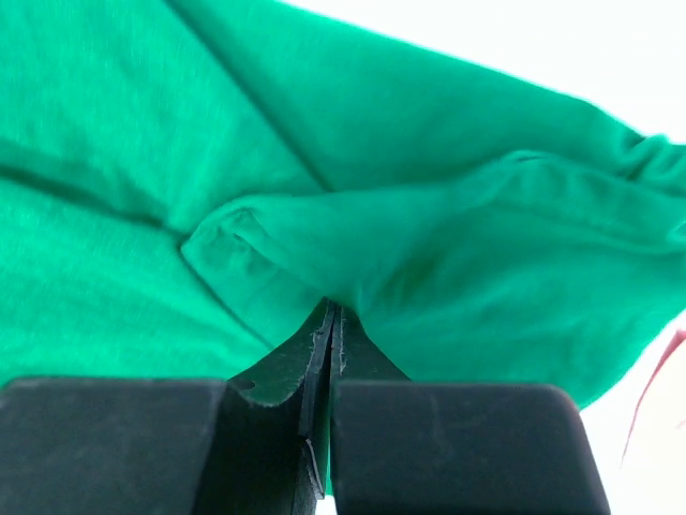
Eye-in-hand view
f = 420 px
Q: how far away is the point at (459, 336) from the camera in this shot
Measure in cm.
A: about 17.2 cm
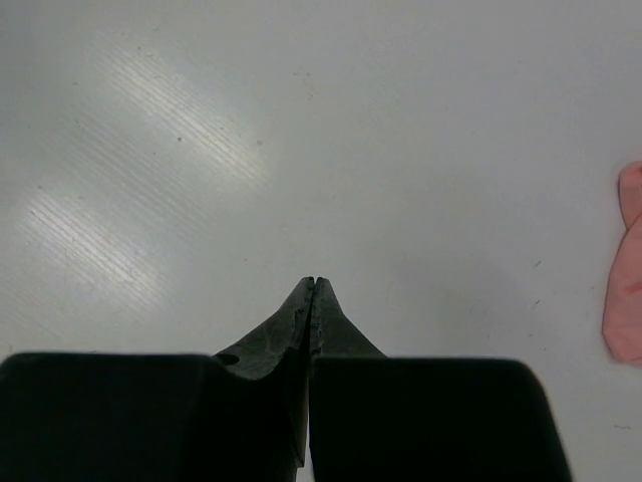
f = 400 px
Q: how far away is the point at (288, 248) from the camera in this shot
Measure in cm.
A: about 32.5 cm
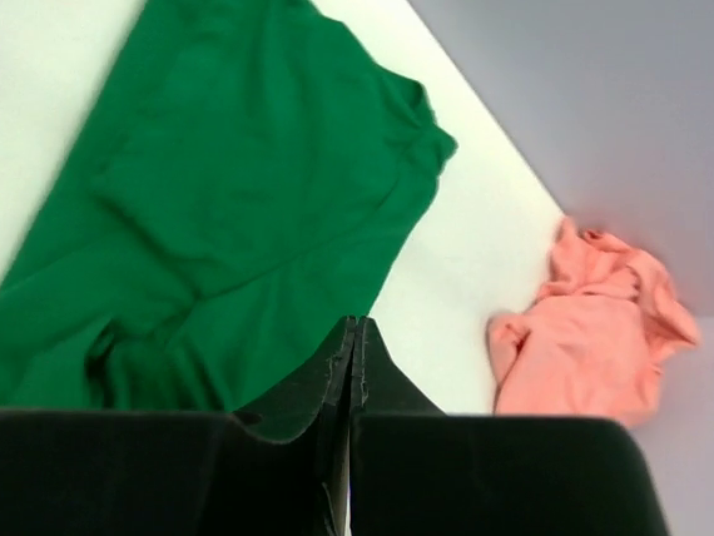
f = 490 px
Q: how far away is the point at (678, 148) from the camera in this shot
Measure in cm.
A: about 39.6 cm
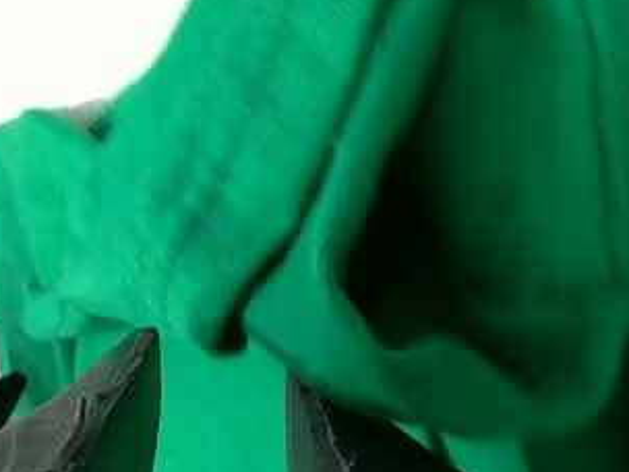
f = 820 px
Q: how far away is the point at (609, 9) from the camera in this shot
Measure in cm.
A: about 8.6 cm
